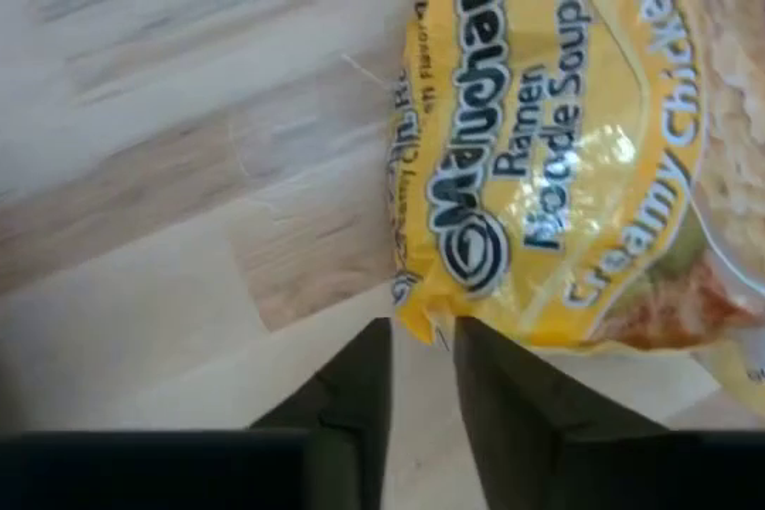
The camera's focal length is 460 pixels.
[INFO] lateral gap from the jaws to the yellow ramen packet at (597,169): right by 39 millimetres
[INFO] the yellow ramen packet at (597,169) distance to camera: 107 millimetres
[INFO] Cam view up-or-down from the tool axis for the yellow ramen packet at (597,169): up
